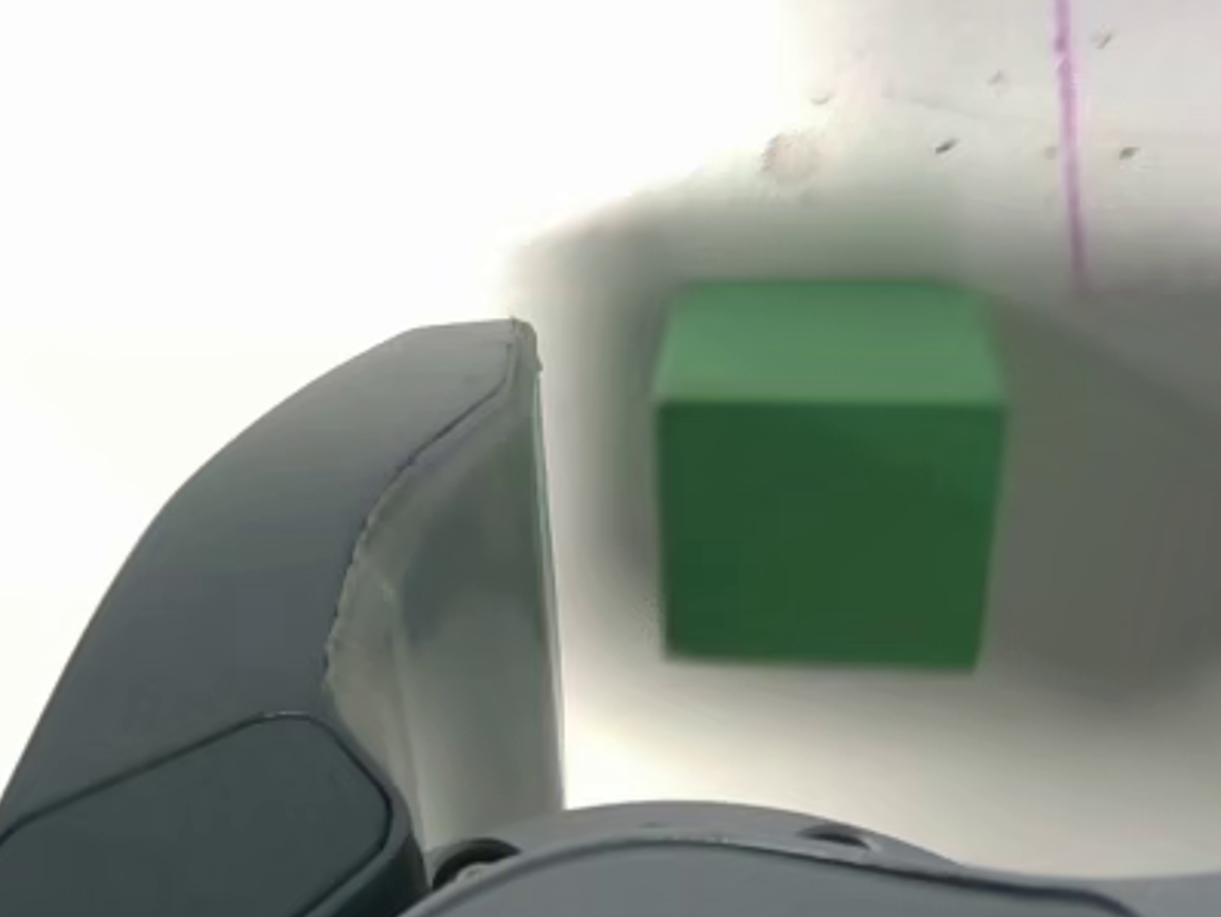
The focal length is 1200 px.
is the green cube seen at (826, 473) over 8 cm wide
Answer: No
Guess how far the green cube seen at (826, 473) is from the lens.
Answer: Looks like 0.143 m.
